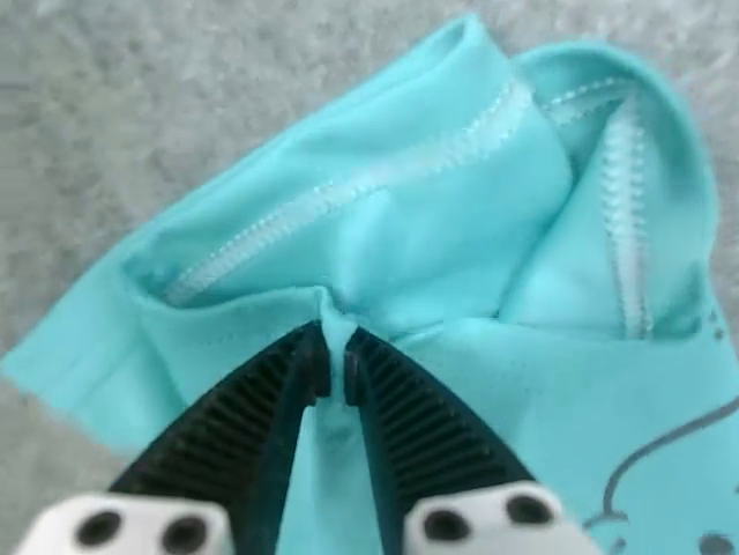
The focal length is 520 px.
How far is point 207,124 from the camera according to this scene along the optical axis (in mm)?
106

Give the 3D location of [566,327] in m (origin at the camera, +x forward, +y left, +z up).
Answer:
(0.122, -0.047, -0.013)

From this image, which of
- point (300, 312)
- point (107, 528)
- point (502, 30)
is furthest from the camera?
point (300, 312)

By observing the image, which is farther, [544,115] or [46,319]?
[46,319]

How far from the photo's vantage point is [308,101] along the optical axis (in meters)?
0.10

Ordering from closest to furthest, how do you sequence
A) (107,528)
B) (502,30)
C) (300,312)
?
(107,528)
(502,30)
(300,312)

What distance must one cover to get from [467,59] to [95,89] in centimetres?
7.2

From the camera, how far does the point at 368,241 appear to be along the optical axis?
113 mm

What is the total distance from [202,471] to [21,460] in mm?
95

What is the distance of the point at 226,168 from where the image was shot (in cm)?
11.0

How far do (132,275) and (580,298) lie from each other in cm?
10.1

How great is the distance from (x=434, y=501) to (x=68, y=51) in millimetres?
103

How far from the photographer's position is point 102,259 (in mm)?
120

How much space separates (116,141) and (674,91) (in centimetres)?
11.1

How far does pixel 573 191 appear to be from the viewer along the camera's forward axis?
0.11 meters

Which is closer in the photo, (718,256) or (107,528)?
(107,528)

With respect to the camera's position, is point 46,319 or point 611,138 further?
point 46,319

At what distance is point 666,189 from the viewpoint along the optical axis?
0.351ft

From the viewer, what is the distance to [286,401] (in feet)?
0.35

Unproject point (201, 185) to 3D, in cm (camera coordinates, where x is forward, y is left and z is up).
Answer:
(11.2, 3.4, 1.8)

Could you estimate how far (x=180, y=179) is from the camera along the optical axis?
4.39 inches

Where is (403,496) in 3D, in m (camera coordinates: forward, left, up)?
(0.083, -0.006, -0.036)

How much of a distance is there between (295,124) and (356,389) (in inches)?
2.29
